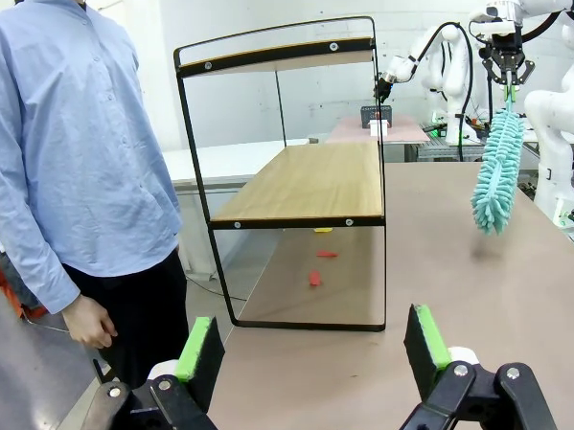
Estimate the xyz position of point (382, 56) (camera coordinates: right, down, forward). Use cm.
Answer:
(91.1, -153.3, 299.8)

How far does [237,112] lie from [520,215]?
2.478m

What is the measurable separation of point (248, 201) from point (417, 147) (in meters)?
1.636

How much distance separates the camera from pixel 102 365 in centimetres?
123.6

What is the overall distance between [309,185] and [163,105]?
1.704 meters

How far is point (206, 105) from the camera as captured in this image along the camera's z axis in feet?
7.365

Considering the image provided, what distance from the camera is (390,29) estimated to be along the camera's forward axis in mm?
2869

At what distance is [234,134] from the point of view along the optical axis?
268.2 centimetres

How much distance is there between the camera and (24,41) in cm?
39.4

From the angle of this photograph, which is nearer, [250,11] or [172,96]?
[172,96]

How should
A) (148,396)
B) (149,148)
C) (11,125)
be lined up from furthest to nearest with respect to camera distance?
(149,148) > (11,125) > (148,396)

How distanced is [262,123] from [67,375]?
9.158 feet

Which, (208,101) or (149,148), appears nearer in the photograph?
(149,148)

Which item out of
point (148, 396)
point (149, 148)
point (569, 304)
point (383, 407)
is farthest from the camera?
point (149, 148)

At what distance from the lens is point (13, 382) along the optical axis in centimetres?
130.9

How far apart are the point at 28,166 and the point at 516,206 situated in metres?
0.985

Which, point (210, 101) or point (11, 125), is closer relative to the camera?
point (11, 125)

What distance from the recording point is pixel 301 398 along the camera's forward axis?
329mm

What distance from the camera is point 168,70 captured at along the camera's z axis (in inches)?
70.74

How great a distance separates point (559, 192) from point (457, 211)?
1.374ft

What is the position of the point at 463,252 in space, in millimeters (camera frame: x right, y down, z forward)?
(304, 63, 541)

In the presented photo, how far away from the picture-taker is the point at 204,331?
12.8 cm

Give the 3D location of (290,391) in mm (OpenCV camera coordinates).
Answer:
(4, 191, 341)
